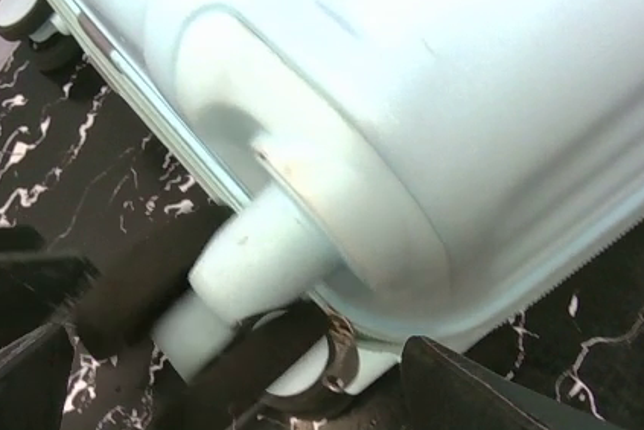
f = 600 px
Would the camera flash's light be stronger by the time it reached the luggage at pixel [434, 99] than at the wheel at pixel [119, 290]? Yes
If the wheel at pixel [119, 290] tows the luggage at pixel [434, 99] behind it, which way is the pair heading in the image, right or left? Left
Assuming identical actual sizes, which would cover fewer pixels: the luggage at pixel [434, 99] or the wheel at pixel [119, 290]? The wheel
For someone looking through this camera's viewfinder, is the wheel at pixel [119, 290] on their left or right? Left
